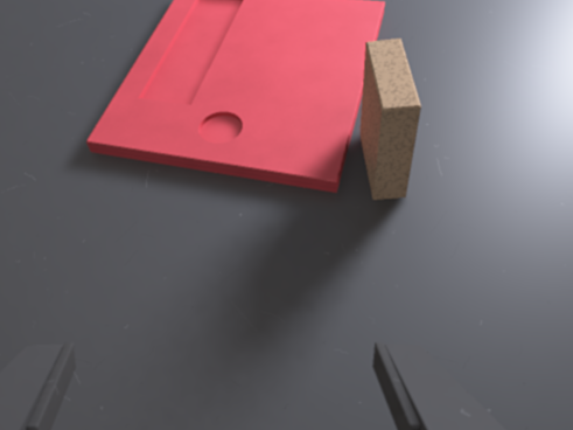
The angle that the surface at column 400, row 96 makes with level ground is 0°.
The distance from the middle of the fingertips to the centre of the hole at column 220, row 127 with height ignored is 18.9 centimeters.
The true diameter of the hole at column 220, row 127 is 2.5 centimeters.
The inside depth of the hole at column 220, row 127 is 0.3 centimeters.
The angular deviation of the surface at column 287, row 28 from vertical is 90°.
